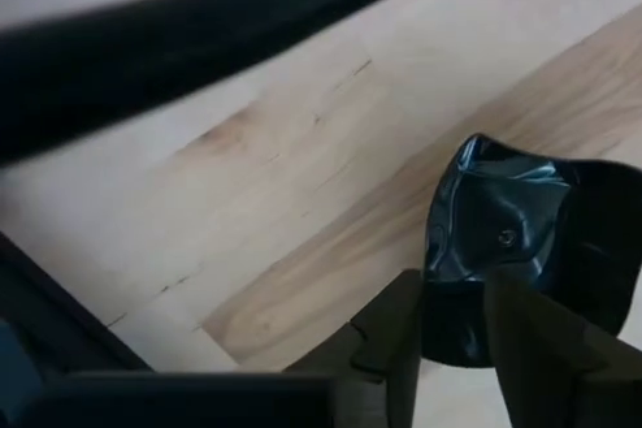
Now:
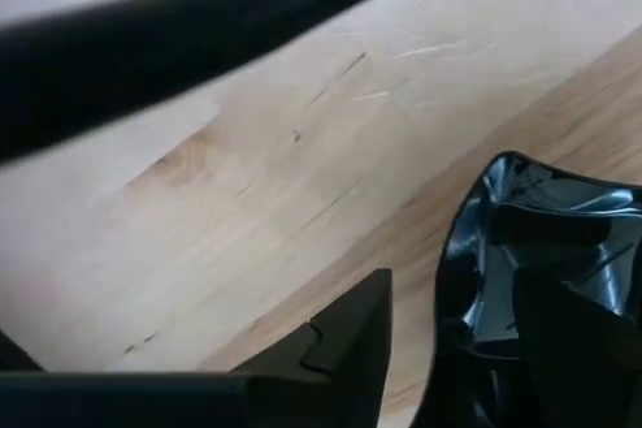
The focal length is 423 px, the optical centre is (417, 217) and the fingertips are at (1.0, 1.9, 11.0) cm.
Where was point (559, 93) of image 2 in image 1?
[506, 95]
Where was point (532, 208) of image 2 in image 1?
[487, 177]
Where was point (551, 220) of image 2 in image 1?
[501, 186]
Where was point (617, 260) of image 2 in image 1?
[546, 217]
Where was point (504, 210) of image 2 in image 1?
[468, 177]
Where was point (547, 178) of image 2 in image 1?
[501, 154]
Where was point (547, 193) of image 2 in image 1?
[499, 165]
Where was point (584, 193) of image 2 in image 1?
[523, 166]
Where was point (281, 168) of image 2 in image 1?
[302, 143]
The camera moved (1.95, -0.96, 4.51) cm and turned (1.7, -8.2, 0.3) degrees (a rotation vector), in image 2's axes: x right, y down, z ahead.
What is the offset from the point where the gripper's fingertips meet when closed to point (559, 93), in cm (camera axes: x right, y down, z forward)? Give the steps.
In image 1: (506, 95)
Lens distortion: small, but the point shifts too little to triangulate reliably
Estimated depth ≈ 11.8 cm
Right of the camera = (x − centre x) × depth / focal length = (559 − 417) × 11.8 / 423 = 4.0 cm
Down from the camera = (y − centre y) × depth / focal length = (93 − 217) × 11.8 / 423 = -3.5 cm
From the fingertips = (right, down, depth) − fingertips = (4.0, -3.5, 11.8) − (1.0, 1.9, 11.0) = (3.0, -5.4, 0.8) cm
Between the fingers? no
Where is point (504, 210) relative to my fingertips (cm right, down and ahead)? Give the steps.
In image 1: (468, 177)
Lens distortion: small
With the camera's turn undone = (468, 177) rotated by (-1.7, 8.2, -0.3) degrees = (531, 188)
Parallax in x = 531 − 504 = 27 px
Pixels from centre = 531 − 417 = 114 px
Depth = (focal length × move right − pixels from centre × move ahead) / parallax = (423 × 1.95 − 114 × 4.51) / 27 = (824.85 − 514.14) / 27 = 310.71 / 27 = 11.5 cm
Right of the camera = (x − centre x) × depth / focal length = (504 − 417) × 11.5 / 423 = 2.4 cm
Down from the camera = (y − centre y) × depth / focal length = (210 − 217) × 11.5 / 423 = -0.2 cm
From the fingertips = (right, down, depth) − fingertips = (2.4, -0.2, 11.5) − (1.0, 1.9, 11.0) = (1.4, -2.1, 0.5) cm
Between the fingers? maybe
